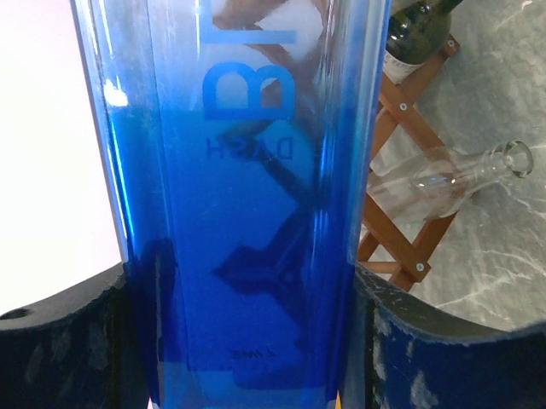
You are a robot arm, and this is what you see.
I want to know how far the spot at pixel <14, 164> is from the camera. Use a full sentence.
As far as I can tell, the spot at pixel <14, 164> is 52.4 centimeters from the camera.
Need to know the nearer one: the spot at pixel <448, 276> or the spot at pixel <247, 232>. Use a full sentence.
When the spot at pixel <448, 276> and the spot at pixel <247, 232> are compared by distance to the camera, the closer is the spot at pixel <247, 232>.
Is it the spot at pixel <454, 18> or the spot at pixel <388, 303> that's closer to the camera? Use a full sentence.
Between the spot at pixel <454, 18> and the spot at pixel <388, 303>, the one that comes first in depth is the spot at pixel <388, 303>.
Would you say the spot at pixel <168, 221> lies more than 6 centimeters from where the camera is? (yes/no)
yes
Checking: how far is the spot at pixel <14, 164> from the spot at pixel <388, 303>? Use a full sentence.
The spot at pixel <14, 164> and the spot at pixel <388, 303> are 60.1 centimeters apart.
depth of the spot at pixel <509, 93>
Use a full sentence.
The estimated depth of the spot at pixel <509, 93> from the camera is 34.6 centimeters.
